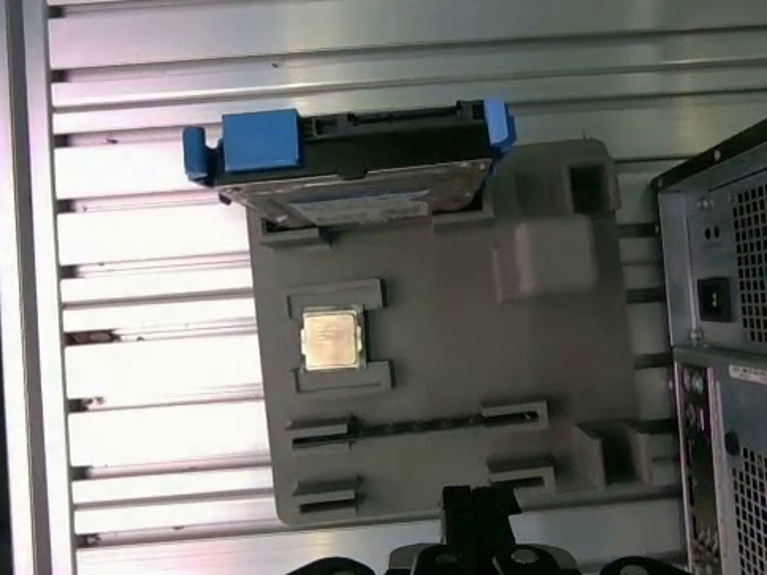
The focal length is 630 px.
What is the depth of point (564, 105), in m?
0.384
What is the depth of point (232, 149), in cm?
21.8
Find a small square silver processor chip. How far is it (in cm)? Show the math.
Location: (333, 330)
Opposite edges: (330, 308), (334, 370)
Size in the image = √((334 − 330)² + (370 − 308)²) = 62 px
Physical size ≈ 3.5 cm
Depth = focal length × physical size ÷ size in the image = 630 × 3.5 ÷ 62 = 35.6 cm
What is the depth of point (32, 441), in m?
0.369
